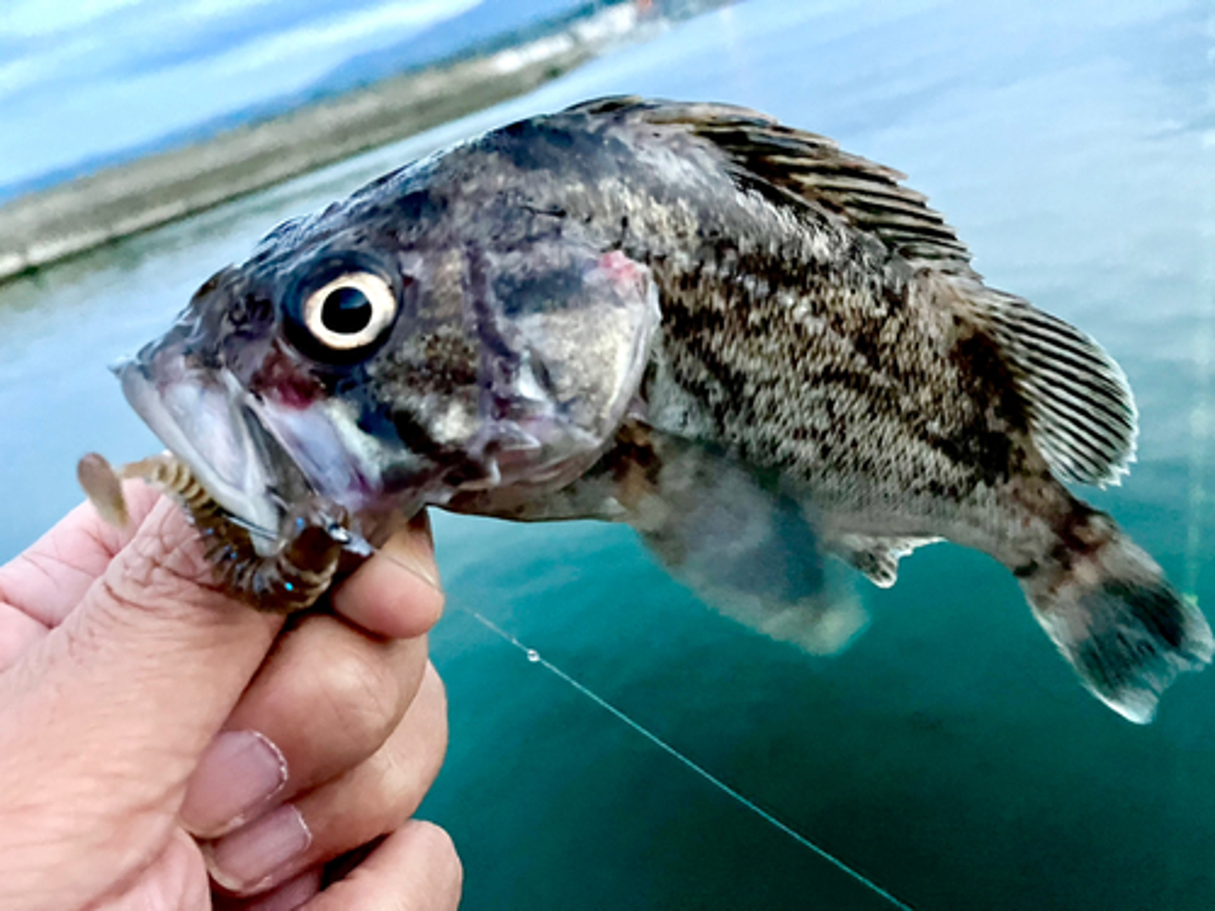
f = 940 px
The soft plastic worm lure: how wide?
0.9 cm.

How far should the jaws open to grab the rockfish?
7.5 cm.

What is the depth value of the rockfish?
16.2 cm.

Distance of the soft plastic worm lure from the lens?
13.5 cm.

